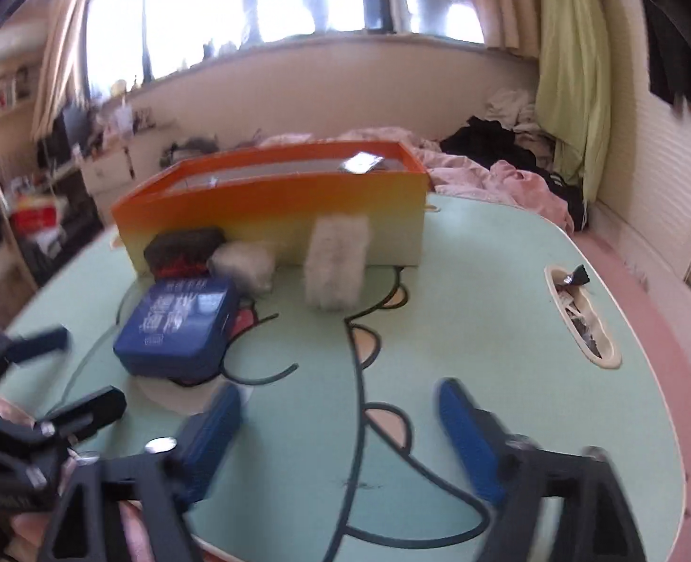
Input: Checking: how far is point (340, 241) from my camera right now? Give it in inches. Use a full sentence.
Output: Along the camera's viewing axis, point (340, 241) is 6.4 in out.
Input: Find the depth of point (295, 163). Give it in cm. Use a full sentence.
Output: Seen from the camera, point (295, 163) lies at a depth of 27.5 cm.
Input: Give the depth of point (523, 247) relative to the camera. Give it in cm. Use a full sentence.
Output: Looking through the camera, point (523, 247) is about 24.0 cm away.
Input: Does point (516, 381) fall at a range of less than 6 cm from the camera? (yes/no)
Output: No
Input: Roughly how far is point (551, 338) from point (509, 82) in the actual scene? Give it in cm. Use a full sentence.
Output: As the crow flies, point (551, 338) to point (509, 82) is 136.4 cm.
